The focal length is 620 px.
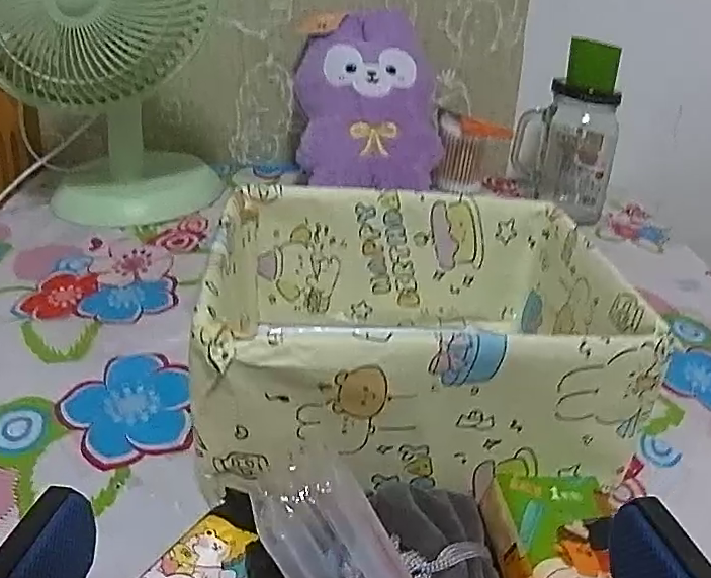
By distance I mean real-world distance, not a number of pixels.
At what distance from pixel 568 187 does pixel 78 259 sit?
0.457 meters

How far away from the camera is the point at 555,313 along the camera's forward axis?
1.101 feet

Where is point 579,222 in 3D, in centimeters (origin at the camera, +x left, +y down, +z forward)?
(-22.6, -6.9, 60.1)

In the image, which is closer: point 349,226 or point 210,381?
point 210,381

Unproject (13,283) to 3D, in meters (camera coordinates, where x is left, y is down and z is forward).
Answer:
(0.262, -0.006, 0.427)

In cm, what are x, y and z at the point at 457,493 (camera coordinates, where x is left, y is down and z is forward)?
(-4.5, 8.9, 25.9)

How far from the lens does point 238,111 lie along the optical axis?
672 mm

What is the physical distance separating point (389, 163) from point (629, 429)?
1.220 feet

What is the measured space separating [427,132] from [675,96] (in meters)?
0.365

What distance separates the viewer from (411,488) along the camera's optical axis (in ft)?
0.786

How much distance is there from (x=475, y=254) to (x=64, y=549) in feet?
1.006

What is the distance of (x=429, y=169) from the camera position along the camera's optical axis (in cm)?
59.2

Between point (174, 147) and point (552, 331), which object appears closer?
point (552, 331)

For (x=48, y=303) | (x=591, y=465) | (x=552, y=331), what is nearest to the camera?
(x=591, y=465)

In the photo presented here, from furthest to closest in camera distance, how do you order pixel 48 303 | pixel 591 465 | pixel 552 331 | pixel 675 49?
pixel 675 49
pixel 48 303
pixel 552 331
pixel 591 465

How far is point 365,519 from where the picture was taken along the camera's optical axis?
17.7 centimetres

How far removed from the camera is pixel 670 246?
58.3cm

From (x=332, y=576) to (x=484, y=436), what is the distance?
100mm

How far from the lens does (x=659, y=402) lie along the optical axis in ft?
1.157

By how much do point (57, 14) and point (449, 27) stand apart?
42.0 cm

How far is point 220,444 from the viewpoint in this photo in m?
0.231

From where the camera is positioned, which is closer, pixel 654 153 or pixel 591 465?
pixel 591 465

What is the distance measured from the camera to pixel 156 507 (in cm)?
26.1
